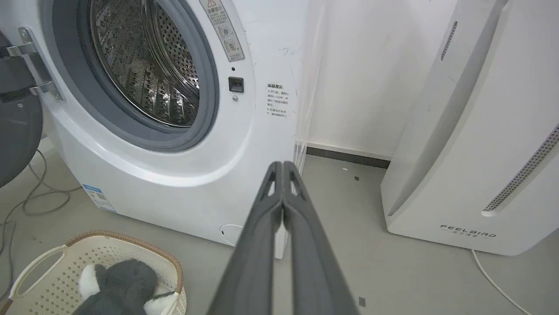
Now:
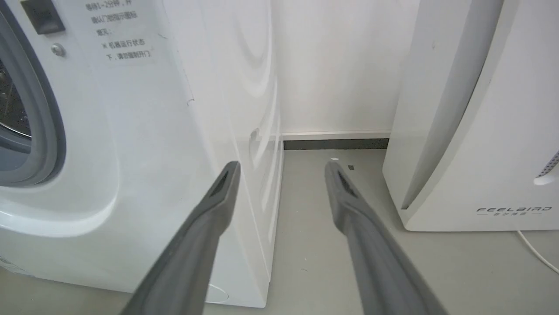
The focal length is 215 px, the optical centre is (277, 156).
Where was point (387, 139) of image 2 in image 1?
[388, 161]
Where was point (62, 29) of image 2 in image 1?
[242, 92]
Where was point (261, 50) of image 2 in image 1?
[312, 88]
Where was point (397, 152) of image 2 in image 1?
[393, 173]
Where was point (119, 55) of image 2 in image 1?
[272, 113]
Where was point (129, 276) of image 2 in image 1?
[197, 221]
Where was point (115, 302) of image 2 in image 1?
[174, 240]
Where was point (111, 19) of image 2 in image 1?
[276, 101]
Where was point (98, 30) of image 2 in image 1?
[268, 103]
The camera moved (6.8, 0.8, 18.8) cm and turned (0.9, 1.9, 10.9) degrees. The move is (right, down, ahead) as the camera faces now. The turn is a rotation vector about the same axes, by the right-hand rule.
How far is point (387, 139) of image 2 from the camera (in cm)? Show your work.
Same point in image 1: (388, 161)
Lens distortion: small
Corrected for the turn = (388, 161) rotated by (-0.9, -1.9, -10.9) degrees = (378, 144)
Shift in x = 378 - 387 = -9 px, too small to triangulate
Depth by eye ≈ 71.2 cm
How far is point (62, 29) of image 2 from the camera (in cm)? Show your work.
Same point in image 1: (242, 92)
Lens distortion: too large to triangulate
Depth by eye ≈ 14.0 cm
